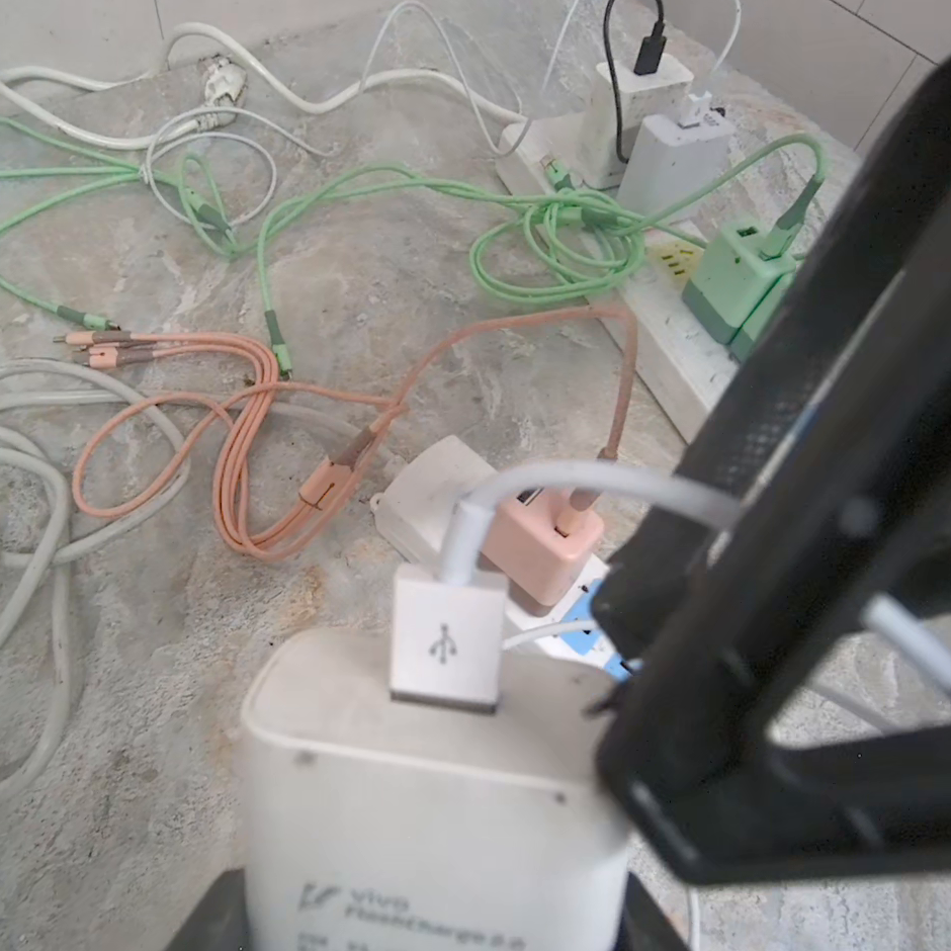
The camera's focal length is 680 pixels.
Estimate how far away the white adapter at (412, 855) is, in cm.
7.9
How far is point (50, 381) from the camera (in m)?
0.343
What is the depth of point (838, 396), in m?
0.061
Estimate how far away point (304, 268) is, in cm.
39.9
